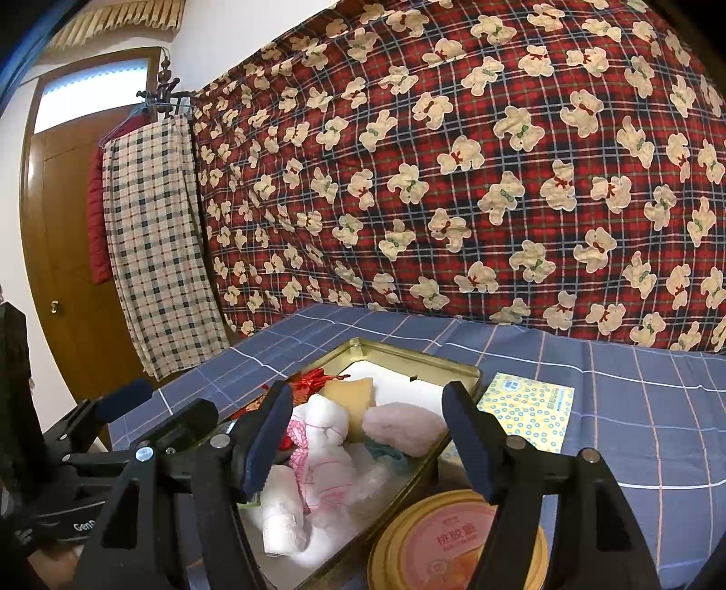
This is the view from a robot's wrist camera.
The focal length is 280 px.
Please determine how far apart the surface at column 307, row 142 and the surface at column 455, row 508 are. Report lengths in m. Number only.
0.628
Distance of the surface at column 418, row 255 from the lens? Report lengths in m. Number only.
0.483
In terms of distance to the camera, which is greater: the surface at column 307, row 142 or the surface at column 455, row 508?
surface at column 307, row 142
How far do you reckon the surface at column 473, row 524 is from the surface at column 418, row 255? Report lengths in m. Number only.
0.426
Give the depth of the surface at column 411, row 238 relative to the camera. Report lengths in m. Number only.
0.476
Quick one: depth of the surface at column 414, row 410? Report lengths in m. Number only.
0.229
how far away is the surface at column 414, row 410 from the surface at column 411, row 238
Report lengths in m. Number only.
0.330
